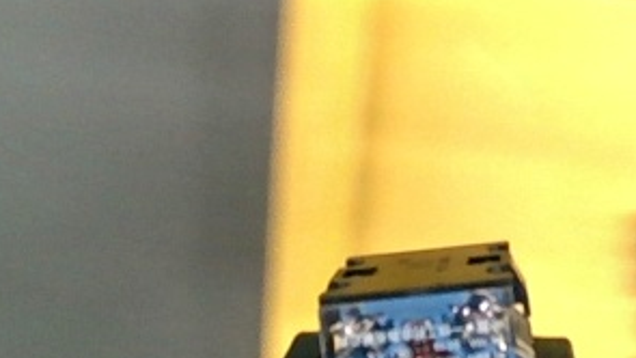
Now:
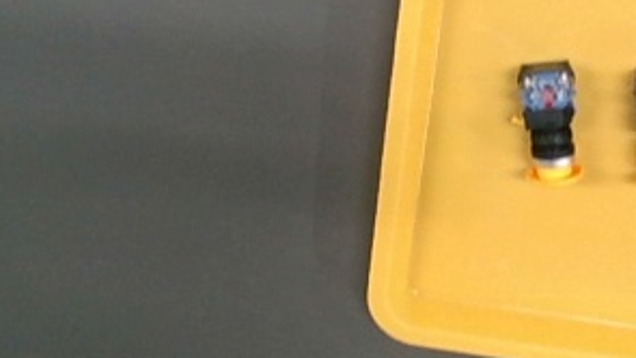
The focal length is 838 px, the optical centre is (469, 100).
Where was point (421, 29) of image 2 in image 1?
[319, 155]
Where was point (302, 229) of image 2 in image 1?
out of view
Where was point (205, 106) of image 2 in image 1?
[38, 244]
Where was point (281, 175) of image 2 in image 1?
[147, 339]
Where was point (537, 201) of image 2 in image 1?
out of view
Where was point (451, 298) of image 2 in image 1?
out of view
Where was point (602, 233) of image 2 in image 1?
out of view
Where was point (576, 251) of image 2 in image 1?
out of view
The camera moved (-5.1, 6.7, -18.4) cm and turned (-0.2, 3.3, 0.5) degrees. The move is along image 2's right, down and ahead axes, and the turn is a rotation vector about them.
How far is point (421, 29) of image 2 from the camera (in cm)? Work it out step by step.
Match in image 1: (319, 155)
Lens distortion: small
Corrected for the turn = (319, 155) rotated by (0.2, -3.3, -0.5) degrees = (269, 154)
Shift in x = 269 - 421 = -152 px
Pixels from centre = 269 - 469 = -200 px
Depth = (focal length · move right - pixels from centre · move ahead) / shift = (838 · (-5.1) - (-200) · (-18.4)) / (-152) = (-4273.8 - 3680) / (-152) = -7953.8 / (-152) = 52.3 cm
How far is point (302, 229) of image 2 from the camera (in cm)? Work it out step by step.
Match in image 1: out of view, so can't triangulate
Estimated depth ≈ 60.5 cm
